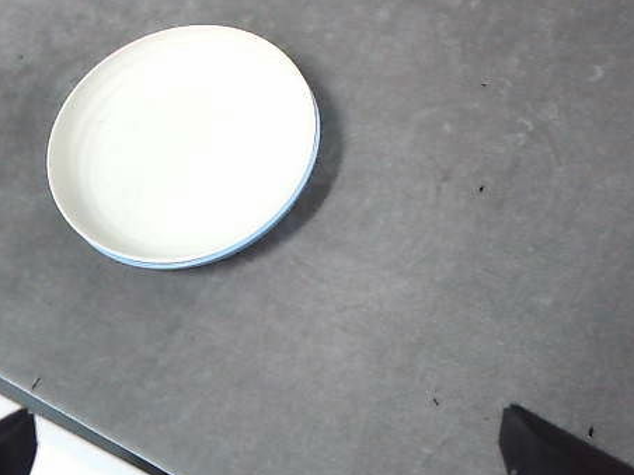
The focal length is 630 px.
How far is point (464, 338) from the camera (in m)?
0.381
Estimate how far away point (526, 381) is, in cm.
36.3
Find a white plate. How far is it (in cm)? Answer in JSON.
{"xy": [183, 145], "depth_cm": 48.8}
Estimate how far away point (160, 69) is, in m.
0.522
